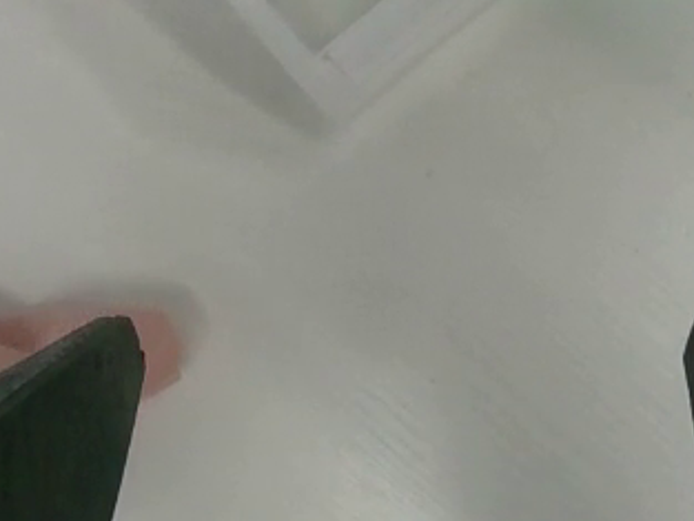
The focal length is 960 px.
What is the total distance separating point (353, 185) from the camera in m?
0.386

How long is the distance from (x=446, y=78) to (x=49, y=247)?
6.92 inches

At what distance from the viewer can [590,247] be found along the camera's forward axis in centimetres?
37.2

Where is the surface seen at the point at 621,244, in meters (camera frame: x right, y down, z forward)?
(0.109, -0.006, 0.371)

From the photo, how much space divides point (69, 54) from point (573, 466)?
264 millimetres

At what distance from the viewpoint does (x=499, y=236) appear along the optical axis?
0.377 metres

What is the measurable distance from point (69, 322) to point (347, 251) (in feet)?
0.359

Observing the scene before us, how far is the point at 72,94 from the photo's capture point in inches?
15.86

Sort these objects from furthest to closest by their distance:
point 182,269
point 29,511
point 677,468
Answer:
point 182,269, point 677,468, point 29,511

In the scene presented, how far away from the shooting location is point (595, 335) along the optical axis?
0.371 meters

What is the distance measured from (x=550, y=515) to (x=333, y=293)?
0.397ft

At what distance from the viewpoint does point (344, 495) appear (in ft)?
1.255

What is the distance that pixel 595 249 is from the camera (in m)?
0.372

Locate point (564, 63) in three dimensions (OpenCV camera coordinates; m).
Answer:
(0.088, -0.079, 0.376)

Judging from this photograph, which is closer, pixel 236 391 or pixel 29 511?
pixel 29 511

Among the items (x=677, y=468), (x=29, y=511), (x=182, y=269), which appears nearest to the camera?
(x=29, y=511)

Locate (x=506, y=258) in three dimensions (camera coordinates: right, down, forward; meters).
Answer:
(0.064, -0.001, 0.377)

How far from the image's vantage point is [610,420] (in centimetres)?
36.9

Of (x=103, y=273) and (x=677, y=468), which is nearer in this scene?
(x=677, y=468)

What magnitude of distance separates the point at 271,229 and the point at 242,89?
0.059 m

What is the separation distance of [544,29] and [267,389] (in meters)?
0.182

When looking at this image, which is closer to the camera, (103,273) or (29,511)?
(29,511)

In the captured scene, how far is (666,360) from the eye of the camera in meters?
0.367
